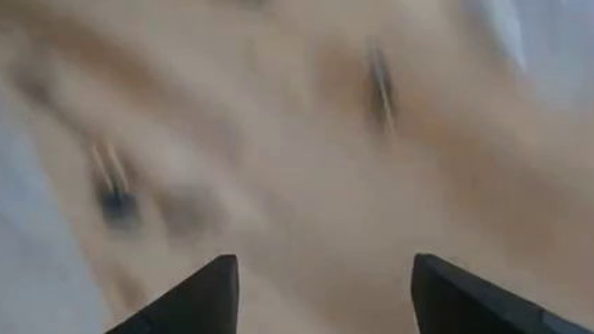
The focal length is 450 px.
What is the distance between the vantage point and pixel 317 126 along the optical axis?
11.66 inches

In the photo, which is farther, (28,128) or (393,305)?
(28,128)

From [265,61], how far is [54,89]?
0.17 meters

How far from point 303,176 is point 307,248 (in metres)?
0.05

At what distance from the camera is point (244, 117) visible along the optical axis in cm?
31.0

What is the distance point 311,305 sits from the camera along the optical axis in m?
0.28

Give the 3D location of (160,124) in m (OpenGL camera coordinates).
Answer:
(-0.099, 0.031, -0.327)

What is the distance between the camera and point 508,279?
25.5 cm

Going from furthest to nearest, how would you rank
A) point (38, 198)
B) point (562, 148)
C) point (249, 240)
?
point (38, 198)
point (249, 240)
point (562, 148)

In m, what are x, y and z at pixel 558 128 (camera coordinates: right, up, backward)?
(0.149, 0.022, -0.260)

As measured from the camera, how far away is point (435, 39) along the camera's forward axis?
28.4 cm

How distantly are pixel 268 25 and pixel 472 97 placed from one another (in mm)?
142

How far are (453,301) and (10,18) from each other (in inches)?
16.64

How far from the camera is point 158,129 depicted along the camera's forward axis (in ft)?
1.07

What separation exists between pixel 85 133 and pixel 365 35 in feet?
0.72

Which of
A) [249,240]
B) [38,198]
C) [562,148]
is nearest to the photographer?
[562,148]

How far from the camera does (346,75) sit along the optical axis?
0.971 feet

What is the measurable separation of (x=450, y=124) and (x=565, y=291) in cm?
11.4

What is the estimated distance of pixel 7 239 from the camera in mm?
348

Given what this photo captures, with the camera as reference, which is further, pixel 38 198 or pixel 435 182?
pixel 38 198

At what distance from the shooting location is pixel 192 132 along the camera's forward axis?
1.047 ft

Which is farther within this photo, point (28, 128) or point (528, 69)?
point (28, 128)

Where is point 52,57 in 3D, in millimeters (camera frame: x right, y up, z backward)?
(-195, 87, -360)
